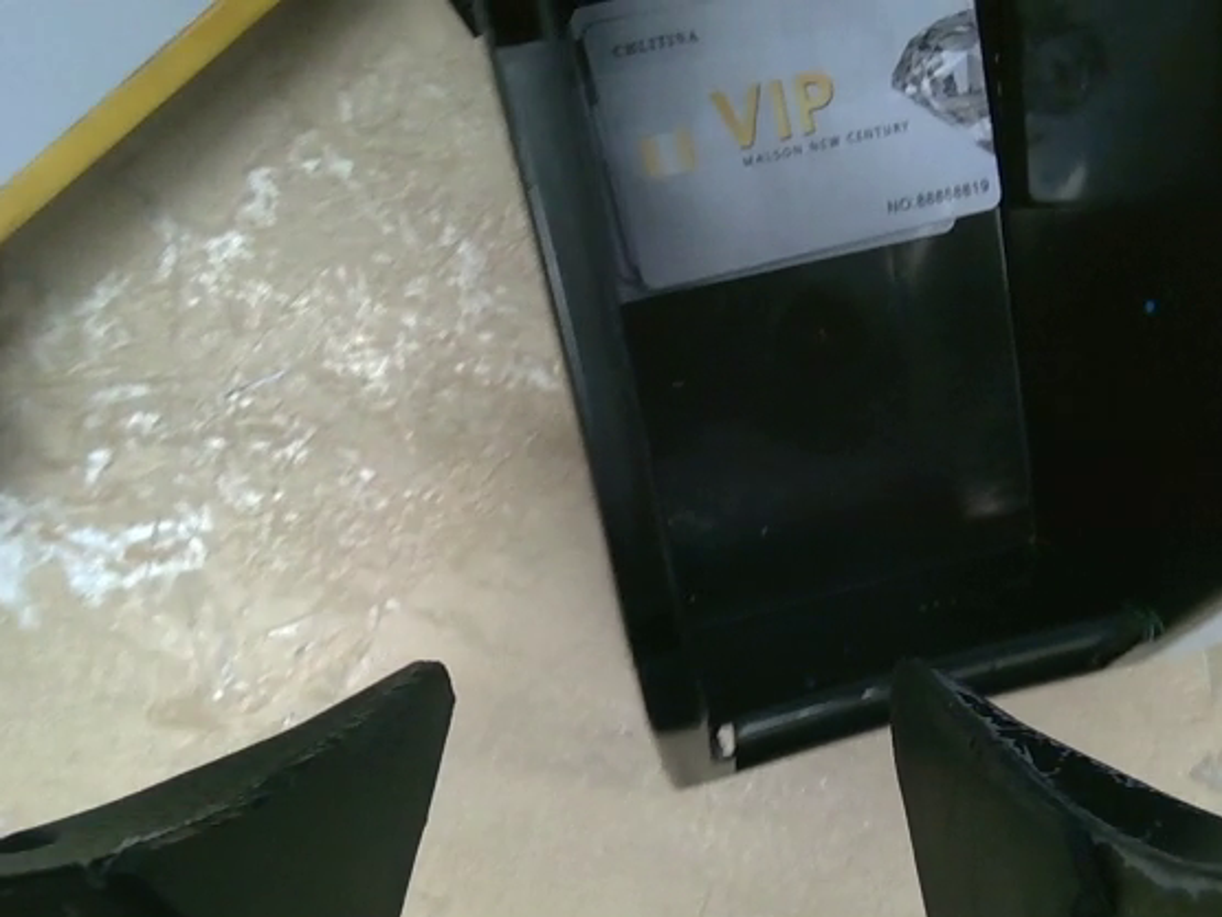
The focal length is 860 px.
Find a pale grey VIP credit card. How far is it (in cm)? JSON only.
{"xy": [774, 133], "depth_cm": 18.9}
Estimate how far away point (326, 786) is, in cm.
9.7
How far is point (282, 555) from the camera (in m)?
0.200
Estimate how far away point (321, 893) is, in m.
0.096
